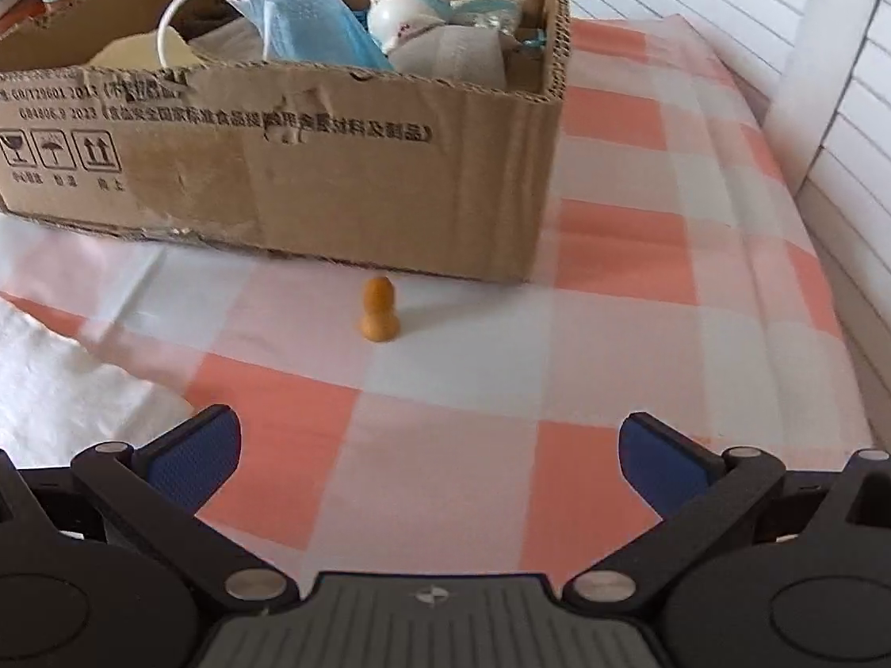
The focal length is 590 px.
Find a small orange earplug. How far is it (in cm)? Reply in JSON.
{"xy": [379, 311], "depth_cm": 18.9}
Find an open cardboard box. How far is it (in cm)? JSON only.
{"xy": [310, 178], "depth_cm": 18.8}
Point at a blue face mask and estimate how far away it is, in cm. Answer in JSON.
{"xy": [314, 24], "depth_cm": 17.3}
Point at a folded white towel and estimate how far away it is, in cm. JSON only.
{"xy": [9, 392], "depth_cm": 16.2}
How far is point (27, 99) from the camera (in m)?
0.179
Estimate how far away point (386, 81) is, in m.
0.158
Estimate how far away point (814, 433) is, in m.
0.165
